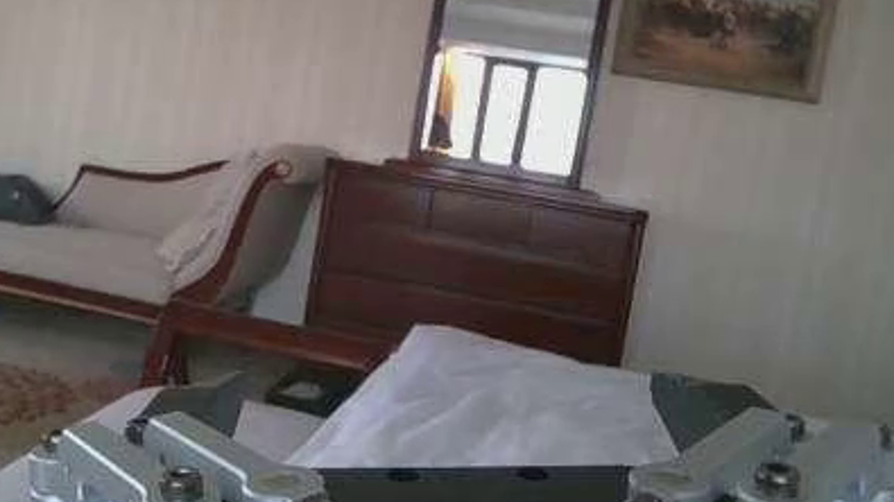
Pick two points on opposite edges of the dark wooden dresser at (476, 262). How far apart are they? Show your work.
Real size ≈ 113.2 cm
Edge pixels: (319, 239), (632, 285)
Apparent size = √((632 − 319)² + (285 − 239)²) = 316 px
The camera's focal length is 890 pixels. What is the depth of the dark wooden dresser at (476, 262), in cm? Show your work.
Depth = focal length × real size ÷ apparent size = 890 × 113.2 ÷ 316 = 318.8 cm
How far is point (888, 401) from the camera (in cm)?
342.9
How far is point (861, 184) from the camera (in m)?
3.43
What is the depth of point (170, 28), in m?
3.83
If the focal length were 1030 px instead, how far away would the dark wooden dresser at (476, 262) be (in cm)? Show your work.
Depth = focal length × real size ÷ apparent size = 1030 × 113.2 ÷ 316 = 369.0 cm
